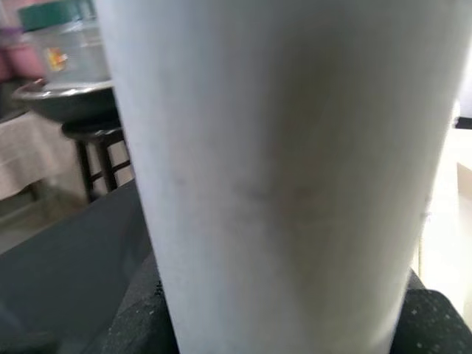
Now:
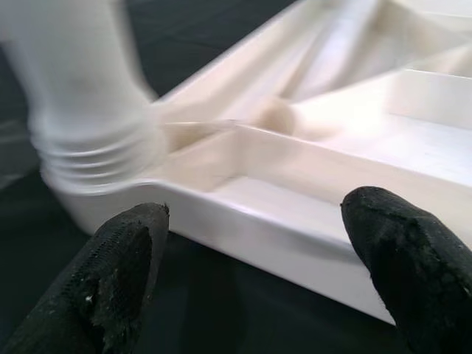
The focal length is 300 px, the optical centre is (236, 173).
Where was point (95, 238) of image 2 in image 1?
on the gripper
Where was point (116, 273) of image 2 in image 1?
on the gripper
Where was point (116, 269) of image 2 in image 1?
on the gripper
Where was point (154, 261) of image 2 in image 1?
on the gripper
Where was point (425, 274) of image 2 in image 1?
on the gripper
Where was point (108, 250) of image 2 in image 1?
on the gripper
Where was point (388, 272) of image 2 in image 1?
on the gripper
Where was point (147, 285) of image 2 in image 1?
on the gripper
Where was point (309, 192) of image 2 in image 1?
out of view
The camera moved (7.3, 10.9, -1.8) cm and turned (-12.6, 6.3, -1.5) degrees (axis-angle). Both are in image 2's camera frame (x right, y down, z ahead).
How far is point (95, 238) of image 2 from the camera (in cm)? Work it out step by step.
Same point in image 1: it moves with the camera, so can't triangulate
Estimated depth ≈ 7.0 cm
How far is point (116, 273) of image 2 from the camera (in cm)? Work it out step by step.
Same point in image 1: it moves with the camera, so can't triangulate
Estimated depth ≈ 6.5 cm
